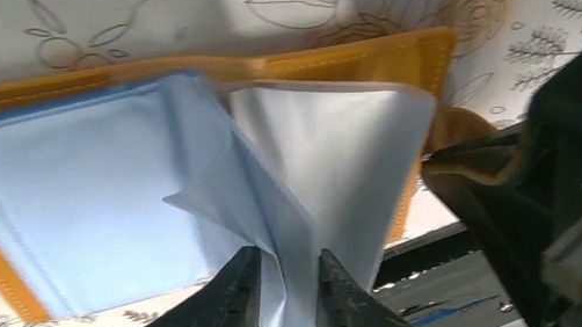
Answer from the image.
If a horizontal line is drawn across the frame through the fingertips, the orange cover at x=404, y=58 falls above it.
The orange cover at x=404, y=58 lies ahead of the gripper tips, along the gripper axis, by 5 cm.
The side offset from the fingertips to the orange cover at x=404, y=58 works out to 4 cm to the right.
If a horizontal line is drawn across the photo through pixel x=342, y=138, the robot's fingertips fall below it.
